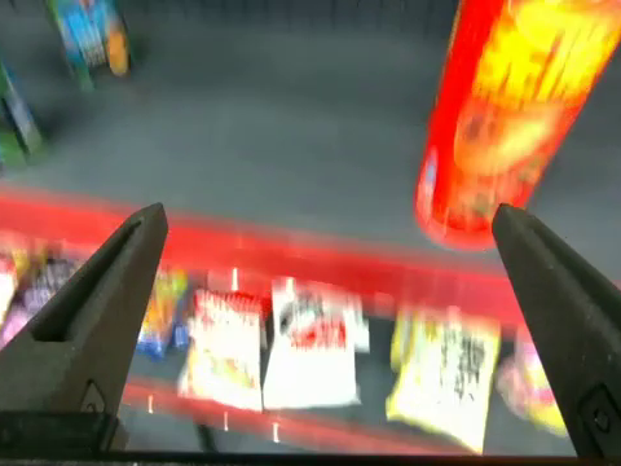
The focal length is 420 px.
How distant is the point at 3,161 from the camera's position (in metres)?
0.311

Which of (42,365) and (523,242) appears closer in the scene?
(42,365)

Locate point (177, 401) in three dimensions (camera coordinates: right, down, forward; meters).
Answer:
(-0.200, 0.254, 0.631)

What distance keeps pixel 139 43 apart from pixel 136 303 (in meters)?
0.445

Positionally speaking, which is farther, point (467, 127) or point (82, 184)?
point (82, 184)

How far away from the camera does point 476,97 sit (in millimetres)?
194

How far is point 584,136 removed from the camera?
351mm

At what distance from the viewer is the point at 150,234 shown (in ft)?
0.374

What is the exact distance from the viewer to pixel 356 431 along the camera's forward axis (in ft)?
1.967

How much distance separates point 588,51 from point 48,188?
332 millimetres

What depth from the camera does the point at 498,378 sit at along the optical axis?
2.065 ft

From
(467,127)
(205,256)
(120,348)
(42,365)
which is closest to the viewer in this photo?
(42,365)

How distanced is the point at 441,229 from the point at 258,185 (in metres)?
0.130

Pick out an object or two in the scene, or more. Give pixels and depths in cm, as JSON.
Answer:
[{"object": "red can", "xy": [518, 105], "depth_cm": 18.7}]

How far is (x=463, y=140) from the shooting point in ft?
0.695

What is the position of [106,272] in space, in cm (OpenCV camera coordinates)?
(-4.6, 0.9, 9.5)

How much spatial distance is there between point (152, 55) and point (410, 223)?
1.091 feet

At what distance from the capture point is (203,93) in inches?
15.32
